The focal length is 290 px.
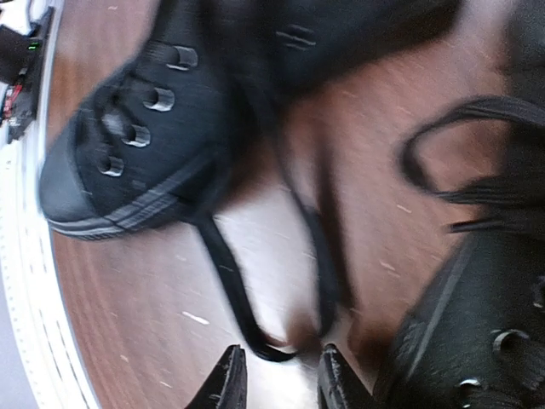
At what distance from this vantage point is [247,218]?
4.93 inches

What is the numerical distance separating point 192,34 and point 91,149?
0.06 metres

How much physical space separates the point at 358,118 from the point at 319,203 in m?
0.04

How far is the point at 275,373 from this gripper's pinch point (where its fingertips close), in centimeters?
3.1

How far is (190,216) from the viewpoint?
0.13 metres

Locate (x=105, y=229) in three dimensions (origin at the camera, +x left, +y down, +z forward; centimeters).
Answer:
(7.7, 1.2, 11.4)

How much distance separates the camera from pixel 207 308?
0.417 feet

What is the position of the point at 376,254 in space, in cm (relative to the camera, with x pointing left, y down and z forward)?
(-3.9, 2.0, 10.7)

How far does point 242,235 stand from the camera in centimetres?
12.5

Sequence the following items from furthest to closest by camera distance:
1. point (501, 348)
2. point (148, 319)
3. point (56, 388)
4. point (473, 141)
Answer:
point (56, 388) → point (148, 319) → point (473, 141) → point (501, 348)

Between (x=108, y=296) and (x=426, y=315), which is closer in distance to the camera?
(x=426, y=315)

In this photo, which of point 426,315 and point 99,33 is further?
point 99,33

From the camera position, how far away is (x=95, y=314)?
0.15m

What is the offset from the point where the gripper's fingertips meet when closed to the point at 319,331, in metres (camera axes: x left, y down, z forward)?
(-0.016, -0.001, 0.018)

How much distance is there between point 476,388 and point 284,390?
0.08 metres

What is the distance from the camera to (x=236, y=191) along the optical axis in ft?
0.42

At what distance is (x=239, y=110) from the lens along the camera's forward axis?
105 millimetres

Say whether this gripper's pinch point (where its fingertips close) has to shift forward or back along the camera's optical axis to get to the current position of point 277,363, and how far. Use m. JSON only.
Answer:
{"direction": "forward", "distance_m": 0.022}

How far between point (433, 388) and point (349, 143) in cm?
9.9

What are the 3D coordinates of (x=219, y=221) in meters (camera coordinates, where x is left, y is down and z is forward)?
(0.026, 0.009, 0.130)

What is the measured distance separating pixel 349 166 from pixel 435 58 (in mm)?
66

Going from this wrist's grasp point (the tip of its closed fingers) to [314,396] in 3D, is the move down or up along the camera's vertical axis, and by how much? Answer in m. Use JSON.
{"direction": "down", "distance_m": 0.031}

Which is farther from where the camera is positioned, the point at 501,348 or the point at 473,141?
the point at 473,141

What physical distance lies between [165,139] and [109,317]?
12.3 cm

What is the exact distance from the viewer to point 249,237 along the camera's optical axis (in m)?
0.12

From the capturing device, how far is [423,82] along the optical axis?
107 mm

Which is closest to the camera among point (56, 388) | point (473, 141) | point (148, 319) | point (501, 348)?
point (501, 348)
